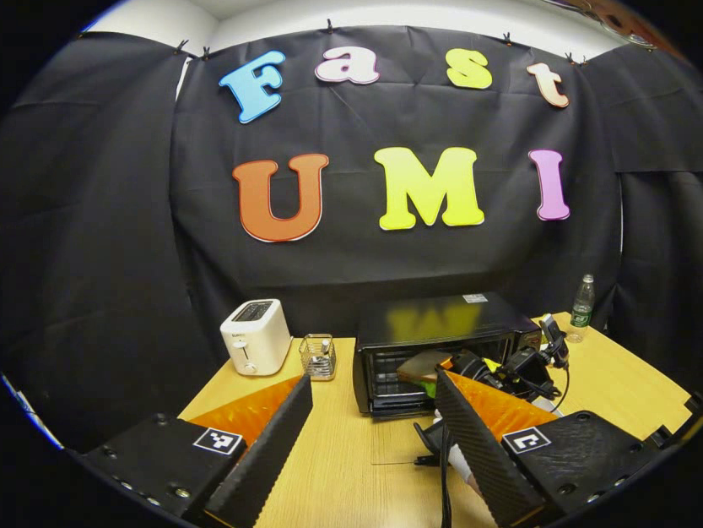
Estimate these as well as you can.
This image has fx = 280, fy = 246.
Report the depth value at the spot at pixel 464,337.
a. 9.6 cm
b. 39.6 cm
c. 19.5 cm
b. 39.6 cm
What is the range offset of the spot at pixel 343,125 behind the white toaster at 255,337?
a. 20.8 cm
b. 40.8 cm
a. 20.8 cm
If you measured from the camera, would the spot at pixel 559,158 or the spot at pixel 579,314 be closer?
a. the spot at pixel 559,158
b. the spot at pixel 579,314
b. the spot at pixel 579,314
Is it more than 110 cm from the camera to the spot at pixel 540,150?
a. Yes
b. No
b. No
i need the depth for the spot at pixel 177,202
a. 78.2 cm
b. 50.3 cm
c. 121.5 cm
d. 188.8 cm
a. 78.2 cm
